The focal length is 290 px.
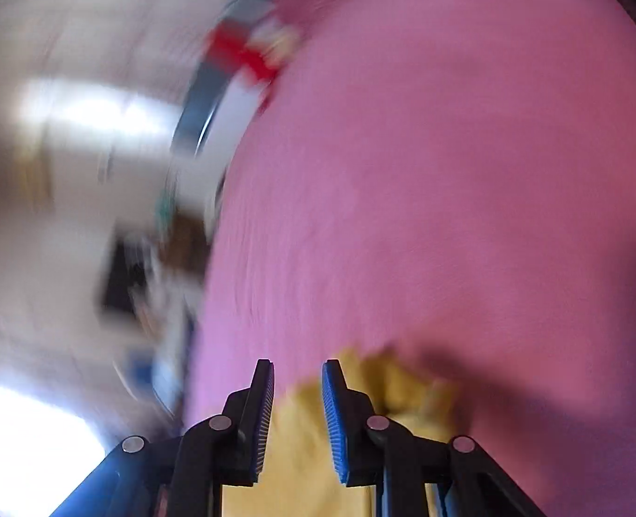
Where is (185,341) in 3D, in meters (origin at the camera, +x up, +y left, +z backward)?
(-0.394, 0.641, -1.245)

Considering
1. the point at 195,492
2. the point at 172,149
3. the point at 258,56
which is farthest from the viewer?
the point at 172,149

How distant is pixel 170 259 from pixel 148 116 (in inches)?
38.64

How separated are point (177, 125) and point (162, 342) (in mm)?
1231

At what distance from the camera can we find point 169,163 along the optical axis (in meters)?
1.64

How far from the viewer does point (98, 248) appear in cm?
179.3

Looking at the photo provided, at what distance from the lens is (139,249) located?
69.44 inches

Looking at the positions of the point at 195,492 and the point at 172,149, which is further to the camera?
the point at 172,149

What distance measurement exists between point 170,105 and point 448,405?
1.82 metres

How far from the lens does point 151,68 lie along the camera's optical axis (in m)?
1.14

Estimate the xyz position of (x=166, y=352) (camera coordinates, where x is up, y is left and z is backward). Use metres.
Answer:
(-0.413, 0.682, -1.120)

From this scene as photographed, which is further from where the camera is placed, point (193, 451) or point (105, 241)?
point (105, 241)

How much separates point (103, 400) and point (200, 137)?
173.7 cm

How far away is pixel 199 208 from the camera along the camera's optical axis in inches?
76.44

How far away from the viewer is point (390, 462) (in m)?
0.06

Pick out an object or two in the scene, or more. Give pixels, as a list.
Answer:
- yellow garment [301, 501]

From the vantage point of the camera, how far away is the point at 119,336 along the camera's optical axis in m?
1.61

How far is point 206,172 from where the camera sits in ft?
5.54
